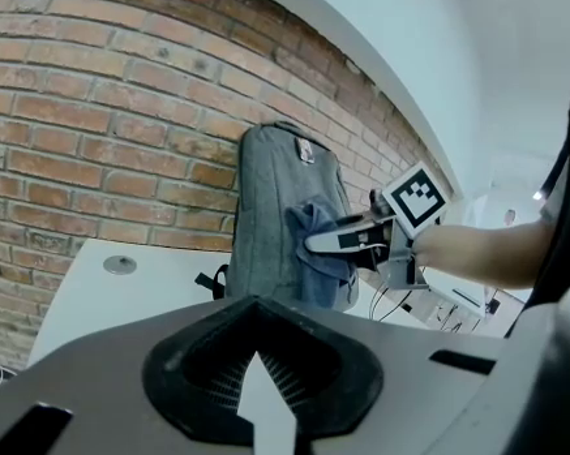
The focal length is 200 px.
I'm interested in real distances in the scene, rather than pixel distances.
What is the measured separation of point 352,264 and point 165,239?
0.408 metres

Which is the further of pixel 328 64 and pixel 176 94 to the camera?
pixel 328 64

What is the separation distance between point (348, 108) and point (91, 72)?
2.344 ft

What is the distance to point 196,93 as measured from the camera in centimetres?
33.2

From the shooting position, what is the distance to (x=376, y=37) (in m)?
0.373

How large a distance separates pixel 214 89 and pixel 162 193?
26.5 centimetres

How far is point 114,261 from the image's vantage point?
0.300 m

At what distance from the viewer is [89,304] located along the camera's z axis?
0.656ft

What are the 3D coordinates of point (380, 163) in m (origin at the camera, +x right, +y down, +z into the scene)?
(0.415, -0.263, 0.795)

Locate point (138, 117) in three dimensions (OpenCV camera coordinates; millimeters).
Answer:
(-290, -218, 290)

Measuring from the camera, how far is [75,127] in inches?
8.59

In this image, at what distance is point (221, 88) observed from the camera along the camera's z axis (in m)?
0.356

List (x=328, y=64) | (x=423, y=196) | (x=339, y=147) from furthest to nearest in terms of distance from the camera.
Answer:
(x=339, y=147) → (x=328, y=64) → (x=423, y=196)

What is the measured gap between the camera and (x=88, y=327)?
0.171m

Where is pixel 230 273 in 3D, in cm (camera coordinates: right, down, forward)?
(-9.1, 7.9, 32.3)

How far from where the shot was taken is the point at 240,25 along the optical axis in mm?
309

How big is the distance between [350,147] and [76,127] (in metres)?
0.776

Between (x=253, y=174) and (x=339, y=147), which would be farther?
(x=339, y=147)

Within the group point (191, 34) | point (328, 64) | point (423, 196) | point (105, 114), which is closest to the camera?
point (423, 196)

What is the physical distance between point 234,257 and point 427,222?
277 mm

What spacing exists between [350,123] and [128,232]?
2.416ft

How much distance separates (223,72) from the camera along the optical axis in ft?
1.126

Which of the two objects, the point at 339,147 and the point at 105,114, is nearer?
the point at 105,114
